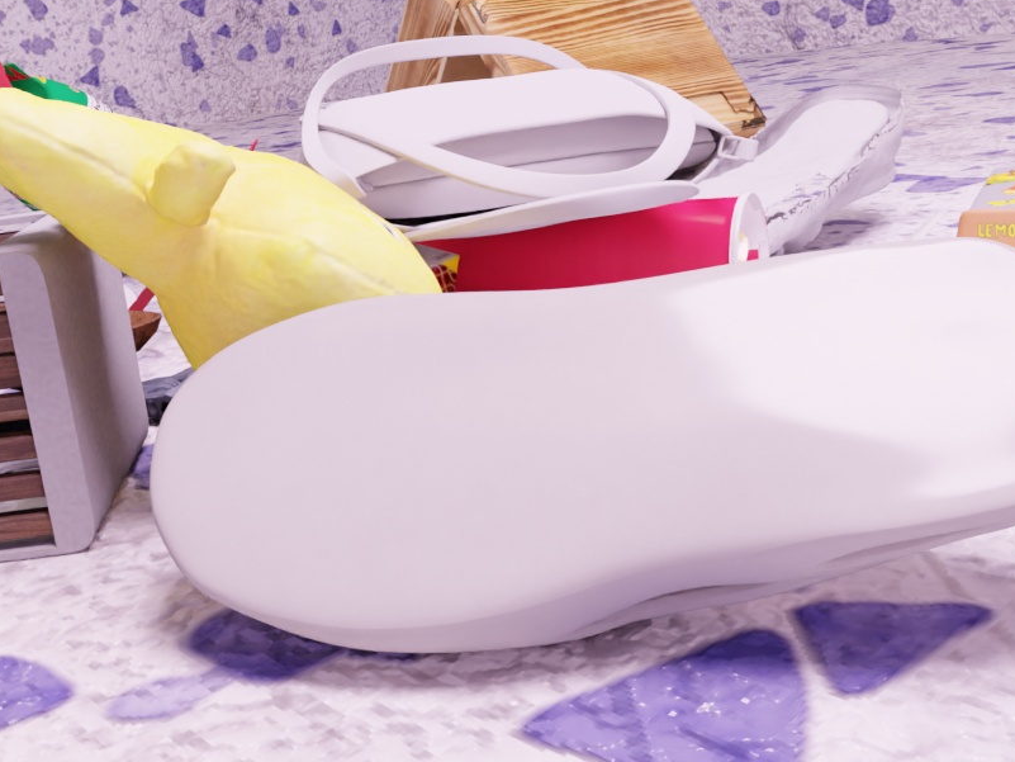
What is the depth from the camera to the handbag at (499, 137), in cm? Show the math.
Opposite edges: (305, 163), (714, 116)
Actual size across the view ~ 18.4 cm
Apparent size = sqrt((714 - 305)**2 + (163 - 116)**2) = 412 px
Focal length ~ 1160 px
Depth = focal length * actual size / apparent size = 1160 * 18.4 / 412 = 51.8 cm
